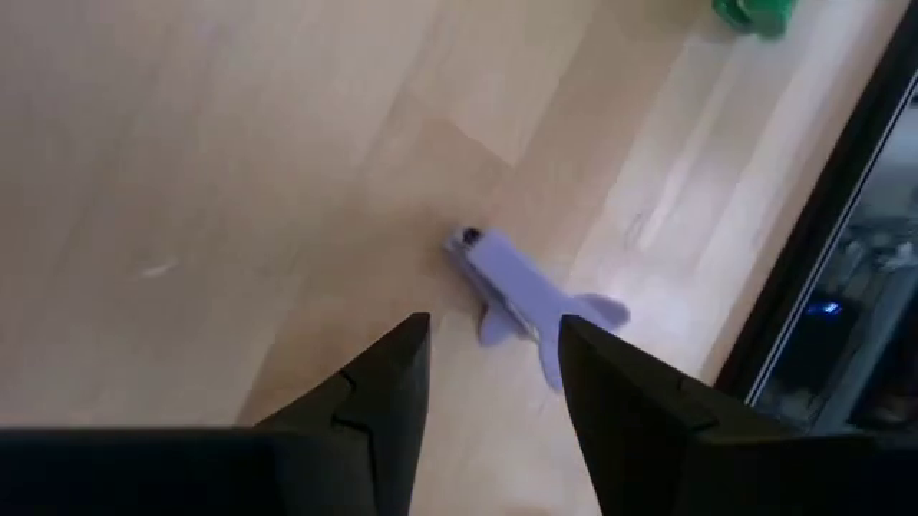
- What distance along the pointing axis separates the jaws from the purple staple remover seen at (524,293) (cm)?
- 2.3 cm
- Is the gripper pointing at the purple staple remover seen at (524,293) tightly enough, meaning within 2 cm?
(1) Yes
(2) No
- (1)
